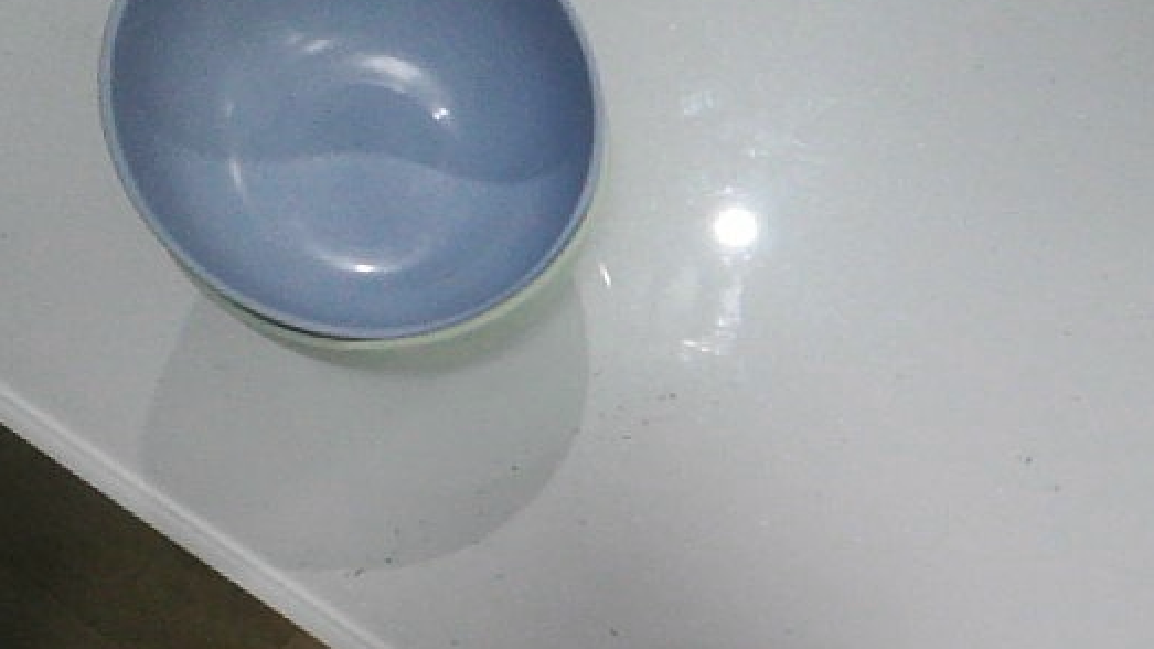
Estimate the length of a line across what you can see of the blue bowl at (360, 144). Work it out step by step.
True size ≈ 13.2 cm
Opposite edges: (111, 153), (599, 153)
Size in pixels = 599 − 111 = 488 px
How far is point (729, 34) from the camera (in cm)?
41.4
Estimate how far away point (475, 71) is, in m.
0.358
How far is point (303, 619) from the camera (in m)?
0.334
